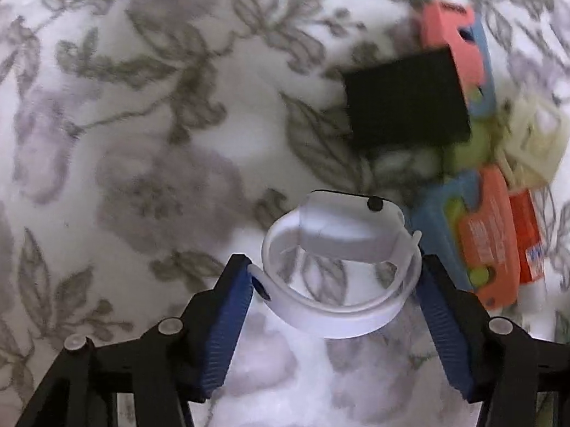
[request] Can you estimate how wide the white smartwatch actually is in centimeters? Round it.
[reply] 5cm
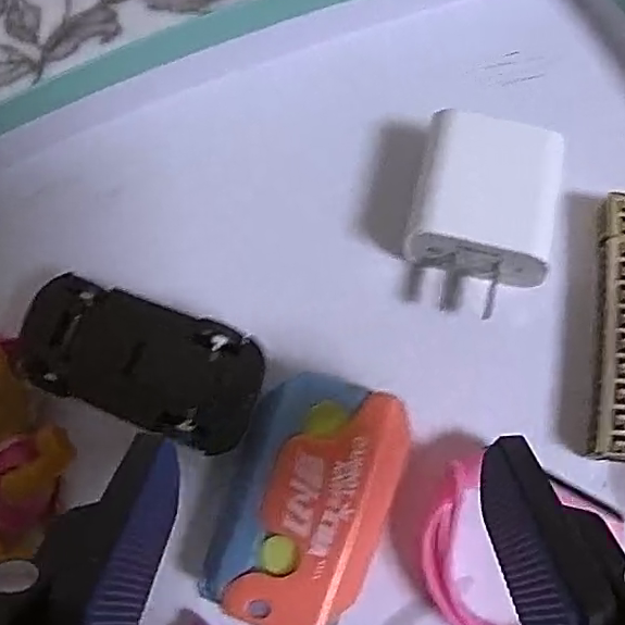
[request] Can you estimate how wide the black toy car actually is?
A) 2cm B) 3cm C) 5cm
[reply] B)
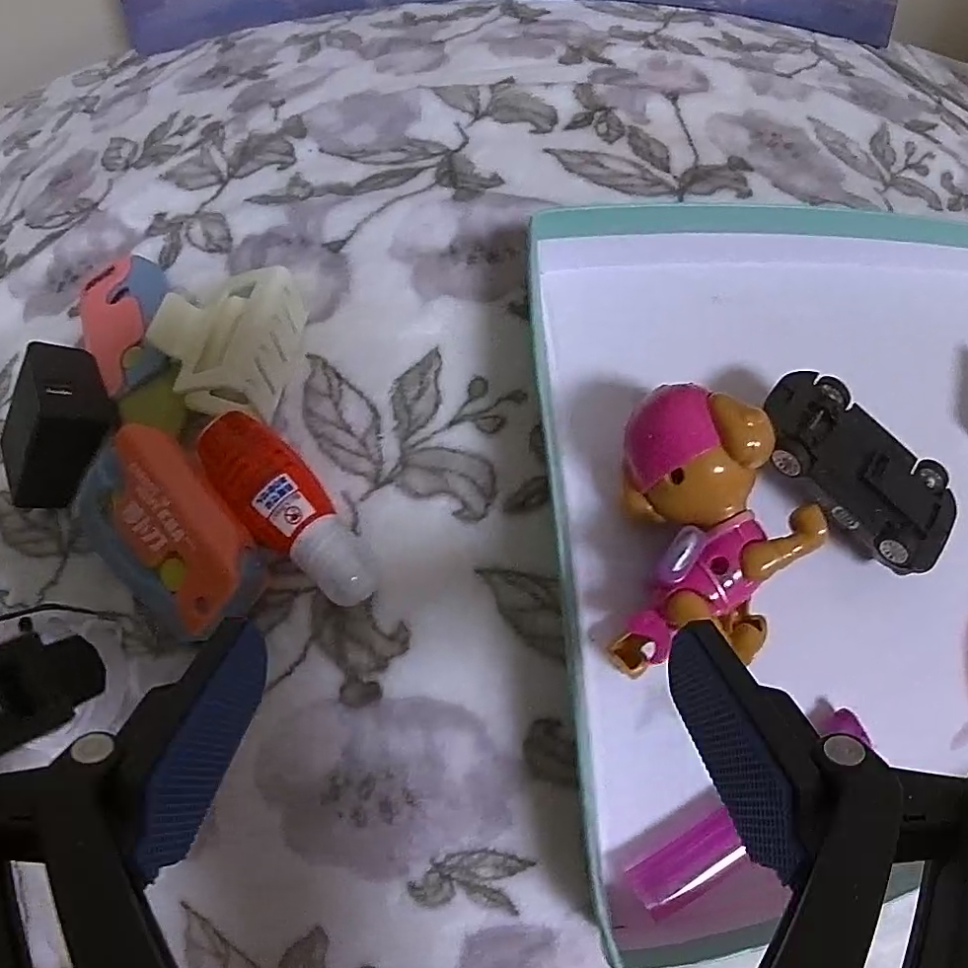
[request] Can you estimate how wide the glue bottle near (261, 478) actually is?
A) 12cm B) 1cm C) 6cm D) 3cm
[reply] D)
